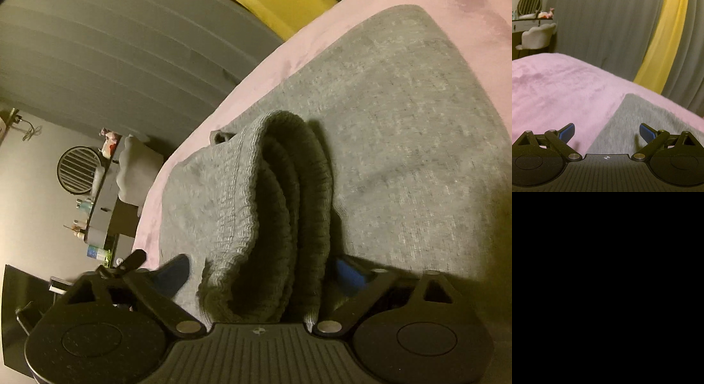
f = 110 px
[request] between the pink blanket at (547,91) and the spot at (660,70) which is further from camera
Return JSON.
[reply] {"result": "spot at (660,70)"}
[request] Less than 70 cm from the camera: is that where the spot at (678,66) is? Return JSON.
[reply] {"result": false}
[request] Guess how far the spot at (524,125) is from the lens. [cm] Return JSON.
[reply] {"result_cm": 18.3}
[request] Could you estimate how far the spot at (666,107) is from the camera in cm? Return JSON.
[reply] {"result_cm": 38.6}
